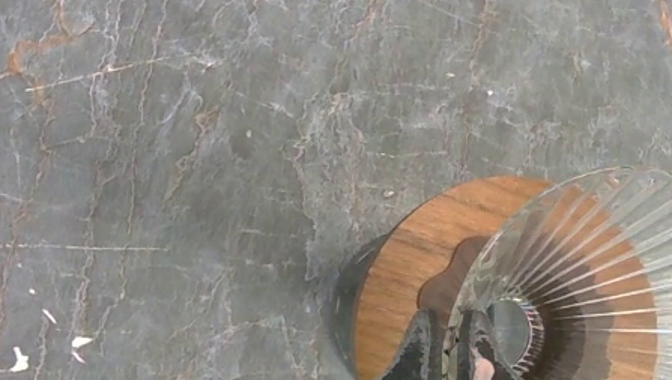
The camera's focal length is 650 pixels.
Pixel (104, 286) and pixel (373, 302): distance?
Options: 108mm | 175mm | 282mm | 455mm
175mm
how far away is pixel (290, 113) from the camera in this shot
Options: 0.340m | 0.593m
0.340m
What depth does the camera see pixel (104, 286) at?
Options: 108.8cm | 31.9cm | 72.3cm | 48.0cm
31.9cm
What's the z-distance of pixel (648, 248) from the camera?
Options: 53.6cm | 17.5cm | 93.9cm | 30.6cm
17.5cm
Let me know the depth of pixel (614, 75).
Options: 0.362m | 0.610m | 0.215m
0.362m
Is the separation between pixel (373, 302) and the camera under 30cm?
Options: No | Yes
Yes
